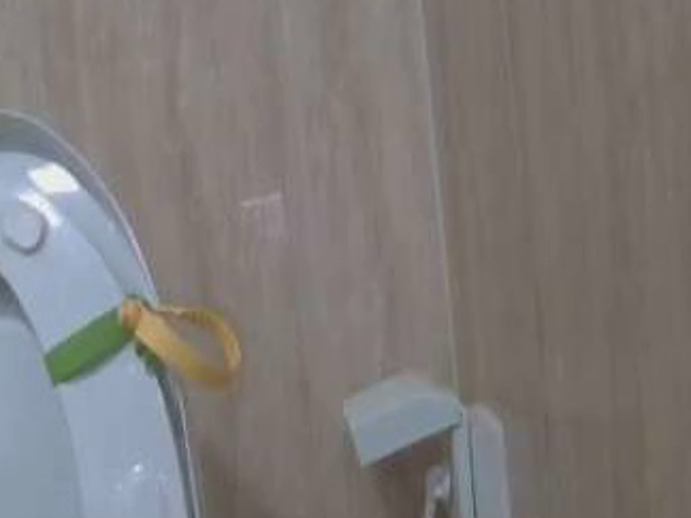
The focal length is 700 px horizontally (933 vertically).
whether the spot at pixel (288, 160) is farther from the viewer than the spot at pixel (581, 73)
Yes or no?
Yes
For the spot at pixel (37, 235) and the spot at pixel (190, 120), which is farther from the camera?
It's the spot at pixel (190, 120).
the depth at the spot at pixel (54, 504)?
0.541 meters, roughly.
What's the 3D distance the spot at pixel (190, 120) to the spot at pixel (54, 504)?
Just about 0.406 meters.
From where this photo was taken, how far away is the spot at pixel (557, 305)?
I'd say 0.572 meters.
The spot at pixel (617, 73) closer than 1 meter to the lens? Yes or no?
Yes
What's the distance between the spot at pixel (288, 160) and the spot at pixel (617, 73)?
Around 0.436 meters.
